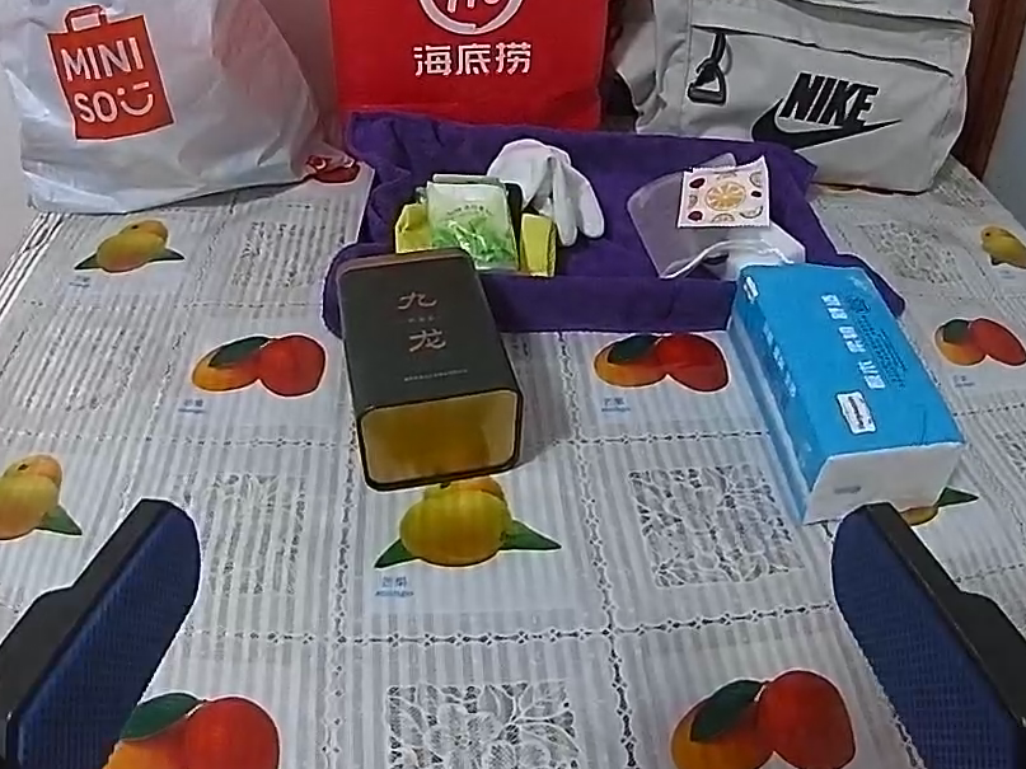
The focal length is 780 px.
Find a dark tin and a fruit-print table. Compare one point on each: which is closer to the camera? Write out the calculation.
Dark tin: pixel (427, 371), depth ≈ 37.3 cm
Fruit-print table: pixel (477, 690), depth ≈ 30.4 cm
Compare the depths: 30.4 < 37.3
Closer to the camera: fruit-print table
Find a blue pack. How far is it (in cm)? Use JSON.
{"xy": [839, 390], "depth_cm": 37.8}
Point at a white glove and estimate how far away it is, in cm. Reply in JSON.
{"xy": [547, 182], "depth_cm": 54.2}
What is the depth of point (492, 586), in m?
0.346
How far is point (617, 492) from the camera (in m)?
0.398
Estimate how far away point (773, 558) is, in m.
0.360
